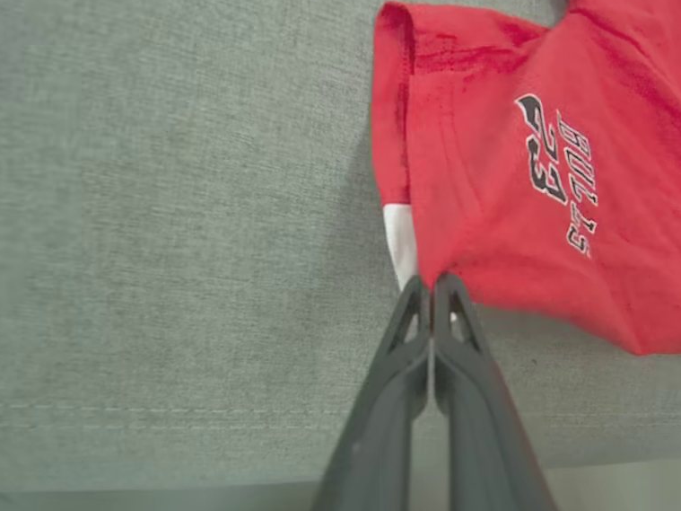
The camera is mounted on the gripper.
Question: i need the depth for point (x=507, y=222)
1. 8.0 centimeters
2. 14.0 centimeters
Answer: 2.

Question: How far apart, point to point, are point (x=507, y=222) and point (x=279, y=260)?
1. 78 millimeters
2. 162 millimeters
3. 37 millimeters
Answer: 1.

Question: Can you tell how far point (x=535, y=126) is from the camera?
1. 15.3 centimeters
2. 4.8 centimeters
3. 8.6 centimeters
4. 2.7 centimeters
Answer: 1.

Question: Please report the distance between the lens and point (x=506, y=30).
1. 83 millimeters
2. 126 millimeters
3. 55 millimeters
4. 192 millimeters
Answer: 4.

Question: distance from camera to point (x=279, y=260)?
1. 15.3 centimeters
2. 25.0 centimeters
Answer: 1.

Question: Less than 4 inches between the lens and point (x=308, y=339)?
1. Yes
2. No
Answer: 2.

